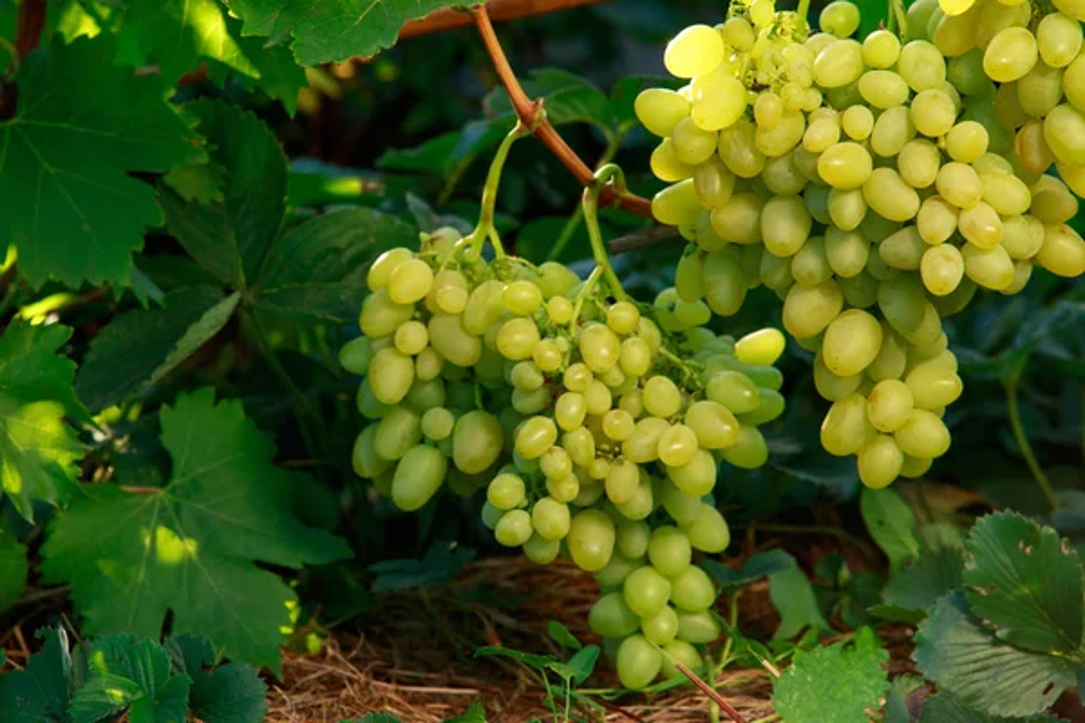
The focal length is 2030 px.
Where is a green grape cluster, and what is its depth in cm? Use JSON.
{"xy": [565, 425], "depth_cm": 73.4}
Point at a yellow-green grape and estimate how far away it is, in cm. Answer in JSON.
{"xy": [850, 342], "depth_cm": 69.5}
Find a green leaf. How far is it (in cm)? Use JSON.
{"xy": [192, 537], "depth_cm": 84.5}
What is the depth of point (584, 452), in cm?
73.7
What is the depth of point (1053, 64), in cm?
66.0
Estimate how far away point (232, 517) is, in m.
0.856
